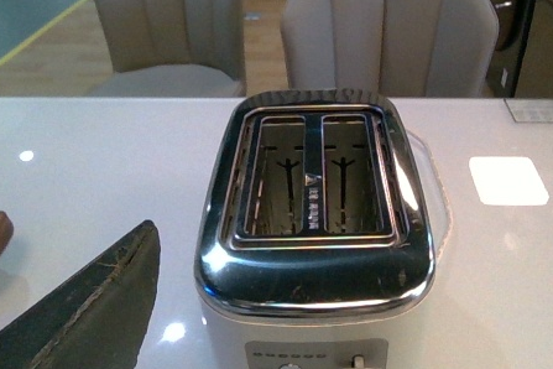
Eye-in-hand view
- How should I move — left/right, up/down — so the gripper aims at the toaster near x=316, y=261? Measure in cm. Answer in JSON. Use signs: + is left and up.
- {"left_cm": 1.1, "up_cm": -14.5}
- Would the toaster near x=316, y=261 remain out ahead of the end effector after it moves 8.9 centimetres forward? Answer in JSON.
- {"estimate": true}
